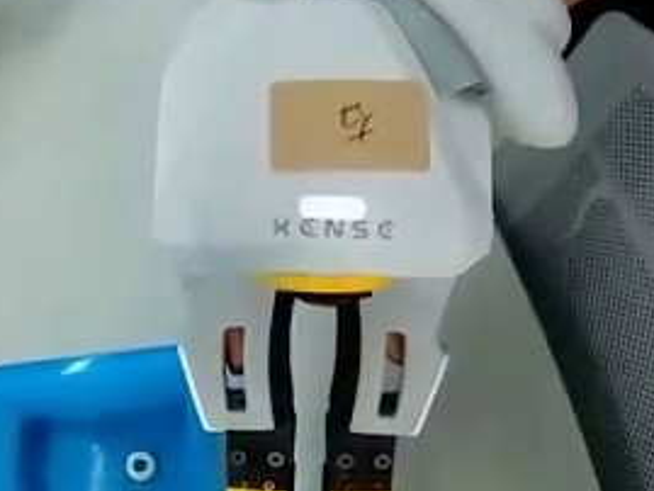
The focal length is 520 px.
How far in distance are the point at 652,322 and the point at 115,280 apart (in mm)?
324

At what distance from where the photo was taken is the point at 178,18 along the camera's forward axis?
1.706 feet

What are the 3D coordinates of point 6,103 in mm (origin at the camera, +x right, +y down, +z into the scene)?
(-312, -149, 422)

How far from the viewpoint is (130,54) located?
1.537ft

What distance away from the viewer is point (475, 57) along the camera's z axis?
0.080m

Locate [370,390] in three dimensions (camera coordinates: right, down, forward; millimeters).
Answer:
(14, 44, 152)

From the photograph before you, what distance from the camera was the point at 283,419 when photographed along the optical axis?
0.153 metres

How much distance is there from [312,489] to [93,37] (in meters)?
0.513

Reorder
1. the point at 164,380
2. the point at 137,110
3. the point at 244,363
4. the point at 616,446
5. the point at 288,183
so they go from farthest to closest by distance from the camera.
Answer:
the point at 137,110
the point at 616,446
the point at 164,380
the point at 244,363
the point at 288,183

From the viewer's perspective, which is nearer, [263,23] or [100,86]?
[263,23]

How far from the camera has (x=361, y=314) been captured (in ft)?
0.492

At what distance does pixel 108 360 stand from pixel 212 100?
161mm

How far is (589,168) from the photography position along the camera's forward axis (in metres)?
0.303

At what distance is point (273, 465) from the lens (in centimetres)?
15.1

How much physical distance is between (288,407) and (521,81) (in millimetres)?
119

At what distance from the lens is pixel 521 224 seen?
0.350 m

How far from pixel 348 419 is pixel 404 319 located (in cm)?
3.6

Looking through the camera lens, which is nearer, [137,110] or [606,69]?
[606,69]

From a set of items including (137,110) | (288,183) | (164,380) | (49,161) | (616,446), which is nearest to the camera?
(288,183)

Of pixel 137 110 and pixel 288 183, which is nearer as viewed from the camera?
pixel 288 183

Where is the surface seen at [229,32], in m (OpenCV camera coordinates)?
(-0.017, -0.039, 0.086)

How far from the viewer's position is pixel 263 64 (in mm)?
80
